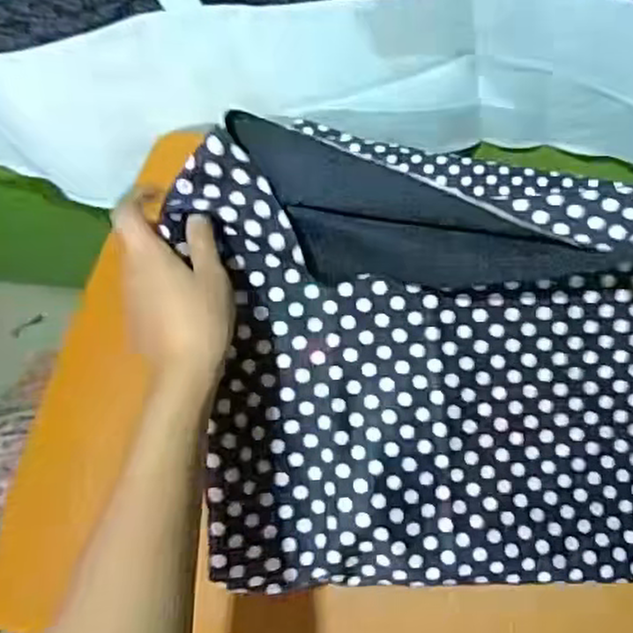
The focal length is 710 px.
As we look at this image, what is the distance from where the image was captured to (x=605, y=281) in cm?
49.9

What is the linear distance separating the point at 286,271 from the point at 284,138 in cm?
9.2

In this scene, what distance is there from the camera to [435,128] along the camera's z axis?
74.4cm

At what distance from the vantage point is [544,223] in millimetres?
469

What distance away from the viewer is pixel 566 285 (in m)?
0.505

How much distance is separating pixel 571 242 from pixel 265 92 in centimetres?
36.8

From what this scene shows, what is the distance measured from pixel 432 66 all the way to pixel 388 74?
1.68 inches

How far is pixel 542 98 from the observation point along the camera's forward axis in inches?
26.88

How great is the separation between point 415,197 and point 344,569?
27.7cm

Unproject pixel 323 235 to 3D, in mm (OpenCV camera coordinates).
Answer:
(11, -55, 513)

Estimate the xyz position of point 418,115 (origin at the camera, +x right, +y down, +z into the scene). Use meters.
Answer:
(0.111, -0.204, 0.730)

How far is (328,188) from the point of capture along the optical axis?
0.501 m

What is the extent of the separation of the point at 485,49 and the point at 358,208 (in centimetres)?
25.0

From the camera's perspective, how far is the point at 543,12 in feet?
1.924

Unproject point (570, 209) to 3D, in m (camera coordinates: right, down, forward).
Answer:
(0.177, -0.074, 0.465)

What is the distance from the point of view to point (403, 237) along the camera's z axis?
51.1cm

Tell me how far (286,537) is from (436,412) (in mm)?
142

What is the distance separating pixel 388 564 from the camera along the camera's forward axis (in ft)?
1.695
